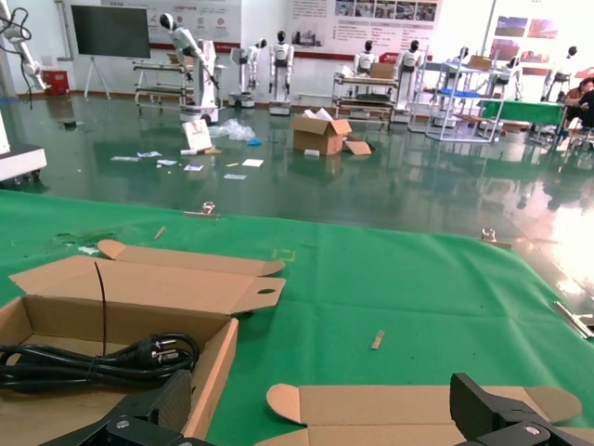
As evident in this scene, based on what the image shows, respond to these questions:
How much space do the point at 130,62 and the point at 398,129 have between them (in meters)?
4.26

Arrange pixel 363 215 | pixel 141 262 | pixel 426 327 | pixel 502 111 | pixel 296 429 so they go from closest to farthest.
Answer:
1. pixel 296 429
2. pixel 426 327
3. pixel 141 262
4. pixel 363 215
5. pixel 502 111

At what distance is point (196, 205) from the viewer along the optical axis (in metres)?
2.77

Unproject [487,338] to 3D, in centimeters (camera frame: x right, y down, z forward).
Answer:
(24.0, 14.4, 45.9)

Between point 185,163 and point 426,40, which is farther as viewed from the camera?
point 426,40

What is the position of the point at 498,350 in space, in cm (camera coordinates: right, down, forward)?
(24.3, 15.3, 43.9)

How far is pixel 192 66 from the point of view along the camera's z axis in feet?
15.76

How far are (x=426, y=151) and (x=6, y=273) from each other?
14.528 feet

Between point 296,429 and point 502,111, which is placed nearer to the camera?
point 296,429

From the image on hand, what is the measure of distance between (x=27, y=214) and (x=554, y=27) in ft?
20.74

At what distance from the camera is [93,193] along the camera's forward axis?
111.23 inches

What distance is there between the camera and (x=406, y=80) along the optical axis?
518.5 cm

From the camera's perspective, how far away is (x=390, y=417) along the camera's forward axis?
34.3cm

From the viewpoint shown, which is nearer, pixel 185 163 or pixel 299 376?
pixel 299 376

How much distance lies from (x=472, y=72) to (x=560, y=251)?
3.06 meters

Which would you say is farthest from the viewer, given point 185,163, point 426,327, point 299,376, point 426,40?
point 426,40

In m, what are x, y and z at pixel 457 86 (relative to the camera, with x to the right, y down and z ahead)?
(1.999, -1.751, 4.565)

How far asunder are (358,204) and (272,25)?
12.744 feet

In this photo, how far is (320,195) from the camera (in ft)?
10.10

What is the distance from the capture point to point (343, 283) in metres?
0.56

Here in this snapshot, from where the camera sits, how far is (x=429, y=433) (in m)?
0.33

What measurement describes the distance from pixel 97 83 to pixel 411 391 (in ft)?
22.61

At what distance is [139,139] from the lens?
13.849 feet
